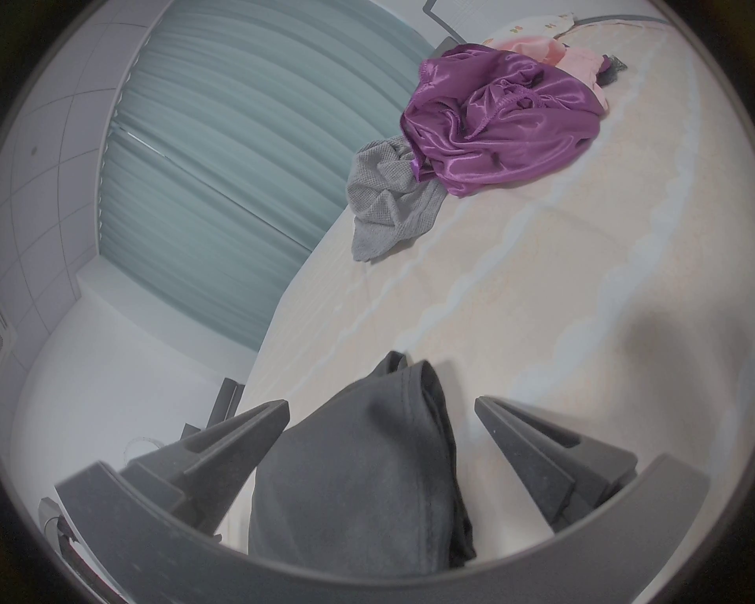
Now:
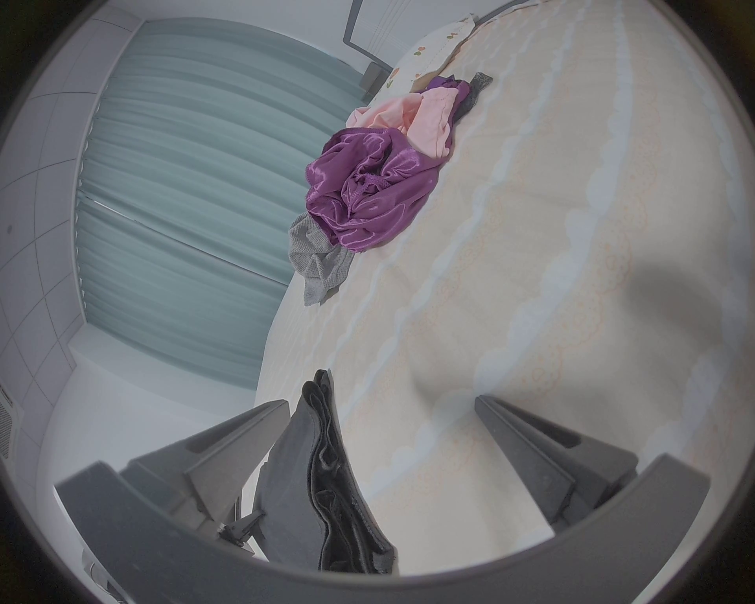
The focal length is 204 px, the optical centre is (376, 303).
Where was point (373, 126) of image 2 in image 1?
[513, 51]
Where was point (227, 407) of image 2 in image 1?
[226, 363]
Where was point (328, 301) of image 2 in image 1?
[393, 257]
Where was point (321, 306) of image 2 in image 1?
[374, 265]
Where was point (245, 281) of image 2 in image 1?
[269, 238]
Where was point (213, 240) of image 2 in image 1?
[244, 189]
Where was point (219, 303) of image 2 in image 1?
[238, 256]
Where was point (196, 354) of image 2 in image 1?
[205, 305]
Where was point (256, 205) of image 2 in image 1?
[297, 160]
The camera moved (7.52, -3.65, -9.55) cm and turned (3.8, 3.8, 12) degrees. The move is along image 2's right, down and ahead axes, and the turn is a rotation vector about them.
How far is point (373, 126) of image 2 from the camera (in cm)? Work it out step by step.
Same point in image 1: (513, 51)
Lens distortion: too large to triangulate
Depth ≈ 20.8 cm
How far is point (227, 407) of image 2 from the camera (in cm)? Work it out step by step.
Same point in image 1: (226, 363)
Lens distortion: too large to triangulate
Depth ≈ 188.4 cm
